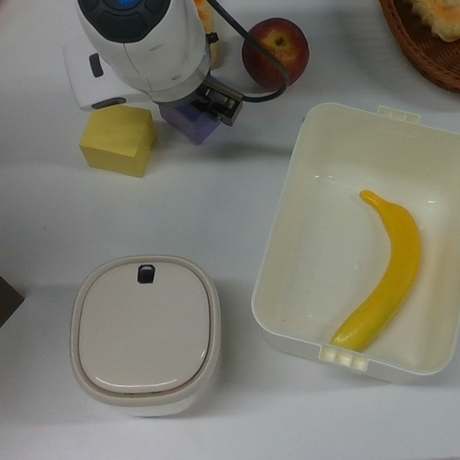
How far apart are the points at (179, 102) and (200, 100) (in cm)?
4.5
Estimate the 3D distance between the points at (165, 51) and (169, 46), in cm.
0.6
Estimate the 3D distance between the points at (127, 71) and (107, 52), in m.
0.037
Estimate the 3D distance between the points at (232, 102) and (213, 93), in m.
0.022
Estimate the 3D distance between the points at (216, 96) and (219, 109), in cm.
1.7
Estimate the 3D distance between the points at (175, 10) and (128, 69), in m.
0.072
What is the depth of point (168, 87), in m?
0.669
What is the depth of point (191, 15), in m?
0.593
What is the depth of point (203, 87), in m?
0.758
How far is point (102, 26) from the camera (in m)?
0.552
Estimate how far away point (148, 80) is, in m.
0.649
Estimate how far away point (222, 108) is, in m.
0.793
